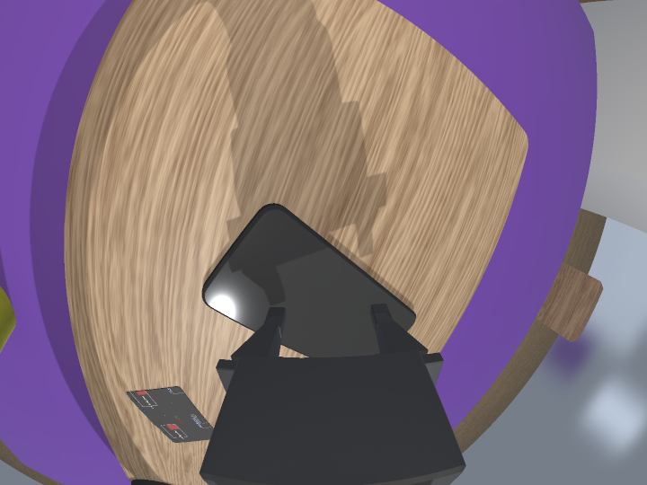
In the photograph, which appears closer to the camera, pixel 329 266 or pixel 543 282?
pixel 329 266

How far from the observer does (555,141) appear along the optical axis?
0.201 meters

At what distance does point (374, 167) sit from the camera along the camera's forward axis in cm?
14.2

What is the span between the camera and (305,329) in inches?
6.11

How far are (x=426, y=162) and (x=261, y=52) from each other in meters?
0.118

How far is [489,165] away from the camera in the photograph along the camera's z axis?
171mm

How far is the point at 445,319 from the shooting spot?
21.3 centimetres

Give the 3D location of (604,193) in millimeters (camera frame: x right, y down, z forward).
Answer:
(898, -157, 458)

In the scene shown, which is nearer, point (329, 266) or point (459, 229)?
point (329, 266)

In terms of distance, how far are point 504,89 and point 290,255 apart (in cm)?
22.2

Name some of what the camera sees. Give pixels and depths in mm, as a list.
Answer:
- phone [301, 286]: 144 mm
- card [172, 413]: 157 mm

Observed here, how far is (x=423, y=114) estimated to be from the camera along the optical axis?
140 mm

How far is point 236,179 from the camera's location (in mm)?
122

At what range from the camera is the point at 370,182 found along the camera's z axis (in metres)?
0.145

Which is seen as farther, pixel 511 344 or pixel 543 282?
pixel 511 344

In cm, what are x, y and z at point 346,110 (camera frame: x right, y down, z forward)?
(1.2, -7.1, 12.6)

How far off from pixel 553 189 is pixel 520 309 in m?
0.170

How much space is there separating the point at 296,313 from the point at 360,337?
0.055m
